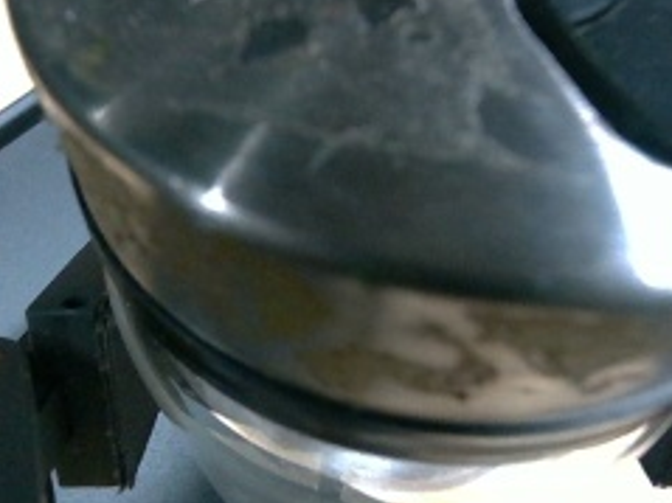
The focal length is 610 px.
The surface at (68, 229): more than 0.5m from the lens or not?
a) No b) Yes
Answer: a)
How far does the camera sit from the surface at (60, 248)?
a) 0.10m b) 0.19m c) 0.05m
Answer: b)
Depth estimate for the surface at (88, 358), please.
a) 0.23m b) 0.16m c) 0.11m d) 0.08m
Answer: d)
Depth-wise, the surface at (29, 116) or the surface at (85, 481): which comes first?
a) the surface at (29, 116) b) the surface at (85, 481)
Answer: b)
How far is the surface at (60, 248) from the surface at (77, 431)?
a) 0.08m b) 0.05m c) 0.03m d) 0.13m
Answer: d)
Estimate the distance from the camera to the surface at (77, 431).
a) 0.08m b) 0.03m c) 0.14m d) 0.05m
Answer: a)
What's the camera depth reading for the surface at (7, 363)?
a) 0.04m b) 0.07m
Answer: b)
